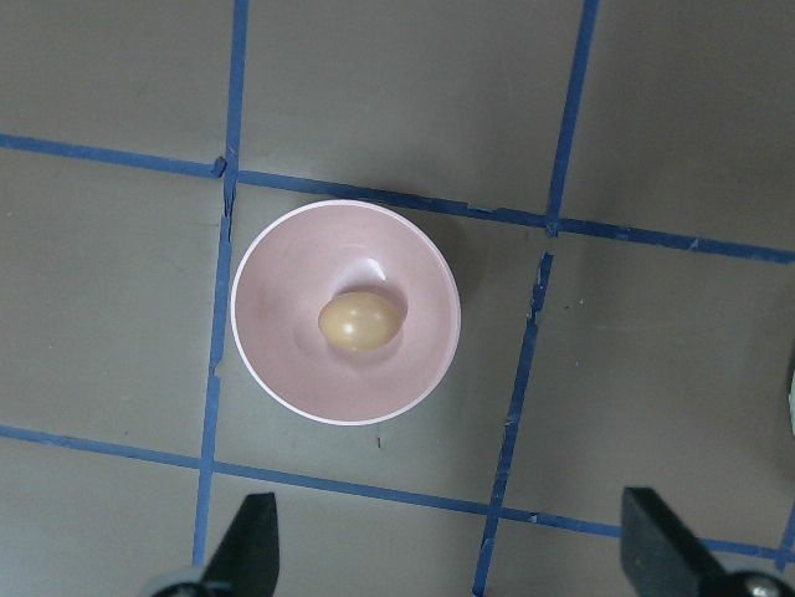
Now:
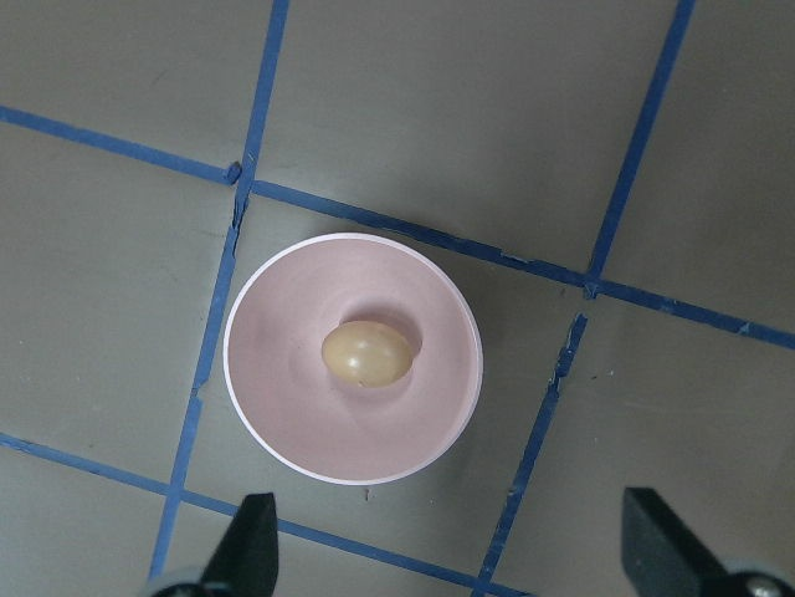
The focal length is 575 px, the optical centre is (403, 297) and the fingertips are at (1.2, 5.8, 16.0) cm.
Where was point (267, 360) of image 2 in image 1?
[273, 332]
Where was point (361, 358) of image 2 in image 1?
[355, 325]
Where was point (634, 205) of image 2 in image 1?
[578, 148]
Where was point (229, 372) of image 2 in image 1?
[241, 345]
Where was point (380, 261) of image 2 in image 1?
[360, 227]
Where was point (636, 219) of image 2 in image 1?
[582, 160]
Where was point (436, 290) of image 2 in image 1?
[413, 248]
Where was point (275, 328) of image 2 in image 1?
[275, 303]
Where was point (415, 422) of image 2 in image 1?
[410, 369]
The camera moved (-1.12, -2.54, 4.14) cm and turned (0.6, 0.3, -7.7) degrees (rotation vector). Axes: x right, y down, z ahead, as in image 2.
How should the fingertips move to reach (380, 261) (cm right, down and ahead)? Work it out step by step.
Match in image 1: (360, 227)
Lens distortion: small
With the camera's turn undone = (360, 227) rotated by (-0.6, -0.3, 7.7) degrees = (366, 228)
Disparity in y = 228 - 261 = -33 px
Pixels from centre = 228 - 297 = -69 px
Depth = (focal length · move down - pixels from centre · move ahead) / disparity = (575 · (-2.54) - (-69) · 4.14) / (-33) = (-1460.5 - (-285.66)) / (-33) = -1174.84 / (-33) = 35.6 cm
Right of the camera = (x - centre x) · depth / focal length = (380 - 403) · 35.6 / 575 = -1.4 cm
Down from the camera = (y - centre y) · depth / focal length = (261 - 297) · 35.6 / 575 = -2.2 cm
From the fingertips = (right, down, depth) - fingertips = (-1.4, -2.2, 35.6) - (1.2, 5.8, 16.0) = (-2.6, -8.0, 19.6) cm
Between the fingers? no
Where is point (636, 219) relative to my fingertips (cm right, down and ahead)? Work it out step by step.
Match in image 1: (582, 160)
Lens distortion: small
With the camera's turn undone = (582, 160) rotated by (-0.6, -0.3, 7.7) degrees = (595, 191)
Disparity in x = 595 - 636 = -41 px
Pixels from centre = 595 - 403 = 192 px
Depth = (focal length · move right - pixels from centre · move ahead) / disparity = (575 · (-1.12) - 192 · 4.14) / (-41) = (-644 - 794.88) / (-41) = -1438.88 / (-41) = 35.1 cm
Right of the camera = (x - centre x) · depth / focal length = (636 - 403) · 35.1 / 575 = 14.2 cm
Down from the camera = (y - centre y) · depth / focal length = (219 - 297) · 35.1 / 575 = -4.8 cm
From the fingertips = (right, down, depth) - fingertips = (14.2, -4.8, 35.1) - (1.2, 5.8, 16.0) = (13.0, -10.6, 19.1) cm
Between the fingers? no
